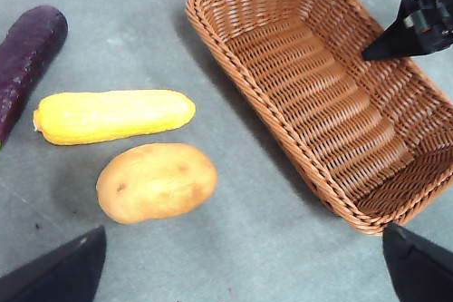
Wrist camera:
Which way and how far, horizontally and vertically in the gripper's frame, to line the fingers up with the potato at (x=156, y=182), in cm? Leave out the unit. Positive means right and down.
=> [-6.7, 5.5]
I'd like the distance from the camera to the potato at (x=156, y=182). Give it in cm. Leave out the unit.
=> 30.5
